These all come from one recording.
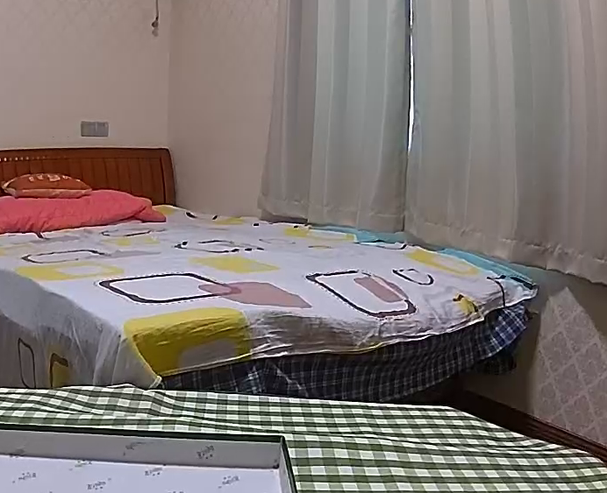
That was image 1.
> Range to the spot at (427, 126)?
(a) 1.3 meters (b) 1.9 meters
b
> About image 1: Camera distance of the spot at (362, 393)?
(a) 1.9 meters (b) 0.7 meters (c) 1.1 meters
c
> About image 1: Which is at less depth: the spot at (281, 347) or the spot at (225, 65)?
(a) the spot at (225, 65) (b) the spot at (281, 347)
b
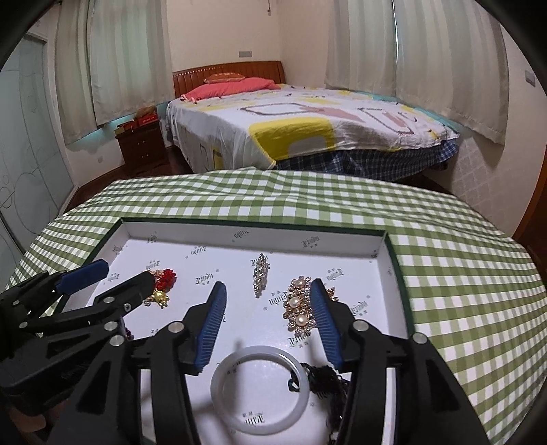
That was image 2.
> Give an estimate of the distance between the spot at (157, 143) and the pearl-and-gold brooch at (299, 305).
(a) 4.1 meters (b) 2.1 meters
b
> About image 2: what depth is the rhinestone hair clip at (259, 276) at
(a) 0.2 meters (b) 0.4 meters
a
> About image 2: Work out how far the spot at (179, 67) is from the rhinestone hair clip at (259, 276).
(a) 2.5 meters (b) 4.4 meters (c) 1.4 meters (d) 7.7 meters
a
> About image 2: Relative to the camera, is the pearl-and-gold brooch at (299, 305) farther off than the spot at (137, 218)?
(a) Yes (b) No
b
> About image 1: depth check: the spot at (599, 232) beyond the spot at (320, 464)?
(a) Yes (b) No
a
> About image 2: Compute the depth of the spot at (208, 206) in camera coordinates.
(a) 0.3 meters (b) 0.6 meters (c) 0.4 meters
a
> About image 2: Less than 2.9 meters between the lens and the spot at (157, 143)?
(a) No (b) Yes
b
